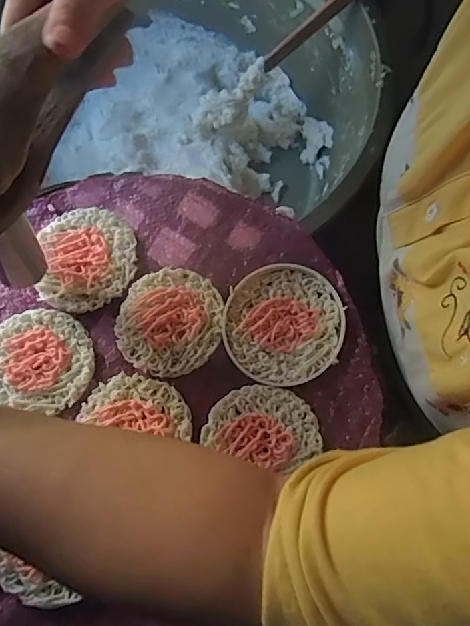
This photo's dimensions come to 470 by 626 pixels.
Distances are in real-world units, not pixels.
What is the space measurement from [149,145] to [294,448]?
1.247ft

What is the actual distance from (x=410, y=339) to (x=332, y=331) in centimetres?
5.8

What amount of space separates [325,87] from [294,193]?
0.384 feet

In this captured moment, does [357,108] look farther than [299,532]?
Yes

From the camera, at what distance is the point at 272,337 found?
1.170ft

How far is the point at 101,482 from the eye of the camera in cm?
21.2

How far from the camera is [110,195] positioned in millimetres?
394

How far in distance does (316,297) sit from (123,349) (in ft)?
0.476

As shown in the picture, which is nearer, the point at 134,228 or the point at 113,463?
the point at 113,463

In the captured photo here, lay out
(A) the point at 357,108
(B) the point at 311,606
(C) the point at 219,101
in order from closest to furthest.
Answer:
(B) the point at 311,606 < (A) the point at 357,108 < (C) the point at 219,101

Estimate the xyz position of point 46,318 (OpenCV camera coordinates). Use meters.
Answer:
(-0.139, 0.004, 0.366)

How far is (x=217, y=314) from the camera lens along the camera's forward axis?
0.364 meters

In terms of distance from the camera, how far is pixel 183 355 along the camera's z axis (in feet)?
1.165

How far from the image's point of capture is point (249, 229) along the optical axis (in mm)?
384

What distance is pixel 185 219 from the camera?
390mm

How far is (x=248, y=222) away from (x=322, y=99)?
27.3cm

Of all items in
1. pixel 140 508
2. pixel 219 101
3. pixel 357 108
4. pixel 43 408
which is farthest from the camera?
pixel 219 101

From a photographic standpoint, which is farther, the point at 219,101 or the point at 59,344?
the point at 219,101

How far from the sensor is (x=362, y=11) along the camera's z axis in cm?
47.1

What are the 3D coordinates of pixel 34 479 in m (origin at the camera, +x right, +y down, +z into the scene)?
(-0.085, 0.071, 0.209)

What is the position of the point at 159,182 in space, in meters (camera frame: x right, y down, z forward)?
(-0.059, -0.101, 0.393)

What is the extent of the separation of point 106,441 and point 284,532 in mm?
93

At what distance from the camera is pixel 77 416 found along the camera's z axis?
13.58 inches
